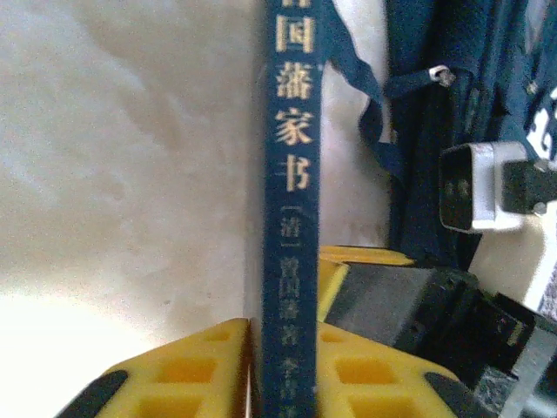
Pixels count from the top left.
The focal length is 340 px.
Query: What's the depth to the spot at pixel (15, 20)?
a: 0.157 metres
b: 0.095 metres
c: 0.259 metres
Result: b
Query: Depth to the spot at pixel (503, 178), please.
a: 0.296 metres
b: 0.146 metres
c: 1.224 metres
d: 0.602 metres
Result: b
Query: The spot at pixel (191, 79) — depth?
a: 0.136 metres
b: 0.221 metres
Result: a
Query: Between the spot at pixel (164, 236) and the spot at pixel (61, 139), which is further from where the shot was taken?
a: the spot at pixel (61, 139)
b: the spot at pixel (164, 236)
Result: b
